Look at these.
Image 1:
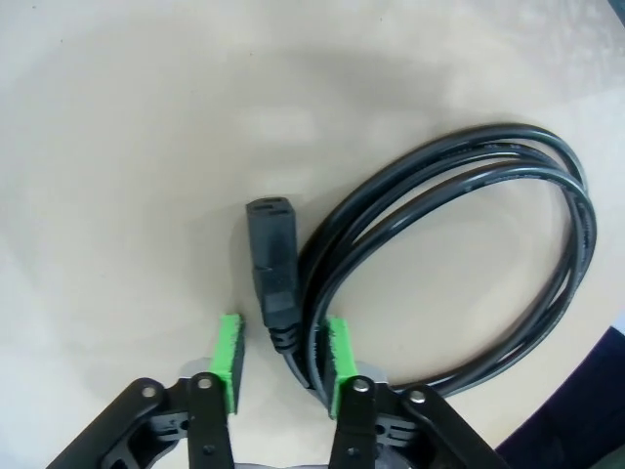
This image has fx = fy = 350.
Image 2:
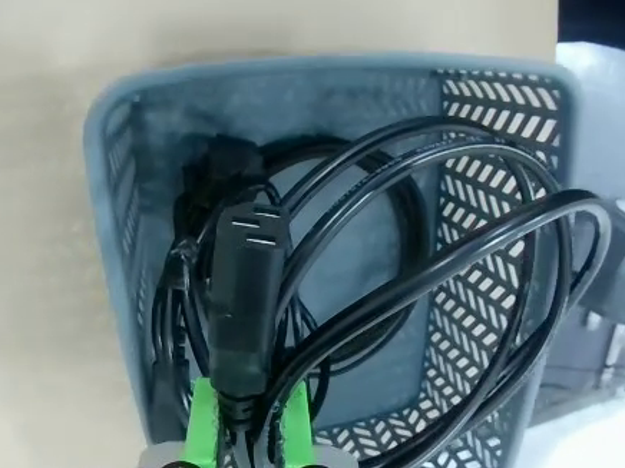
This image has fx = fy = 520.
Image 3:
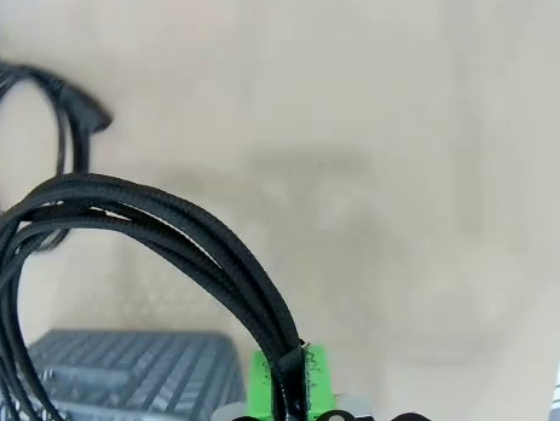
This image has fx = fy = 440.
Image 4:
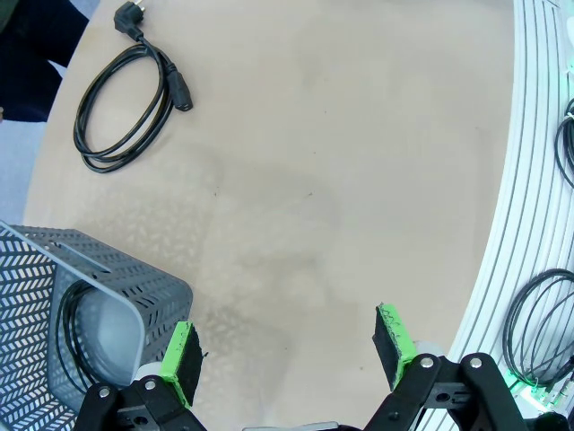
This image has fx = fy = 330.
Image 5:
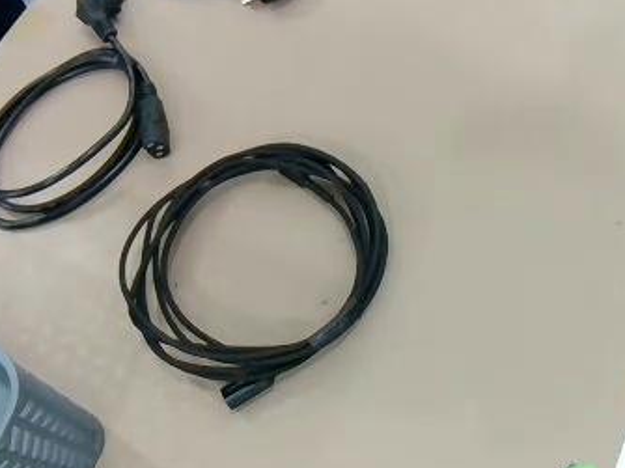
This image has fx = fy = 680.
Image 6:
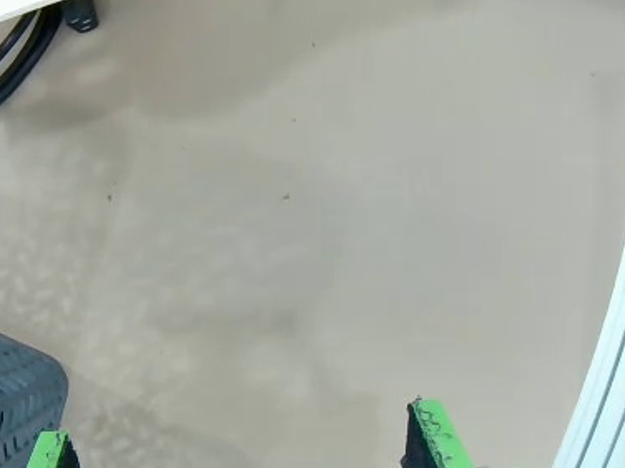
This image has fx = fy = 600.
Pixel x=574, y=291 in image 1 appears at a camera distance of 16.2 cm.
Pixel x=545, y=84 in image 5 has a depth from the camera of 47.8 cm.
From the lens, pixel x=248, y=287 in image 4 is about 34.0 cm away.
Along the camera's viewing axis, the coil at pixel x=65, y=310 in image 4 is 33.2 cm out.
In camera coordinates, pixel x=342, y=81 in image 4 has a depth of 32.9 cm.
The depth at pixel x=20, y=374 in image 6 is 28.0 cm.
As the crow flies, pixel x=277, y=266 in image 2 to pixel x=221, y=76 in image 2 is 9.1 cm.
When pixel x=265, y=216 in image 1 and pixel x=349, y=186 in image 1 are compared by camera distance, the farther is pixel x=349, y=186 in image 1.
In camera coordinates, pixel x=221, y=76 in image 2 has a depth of 17.8 cm.
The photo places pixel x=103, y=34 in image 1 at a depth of 10.0 cm.
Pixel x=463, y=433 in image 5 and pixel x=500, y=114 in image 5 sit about 22.9 cm from each other.
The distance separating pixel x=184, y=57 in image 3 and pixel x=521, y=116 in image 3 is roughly 25.5 cm.
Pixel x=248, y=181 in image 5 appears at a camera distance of 47.3 cm.
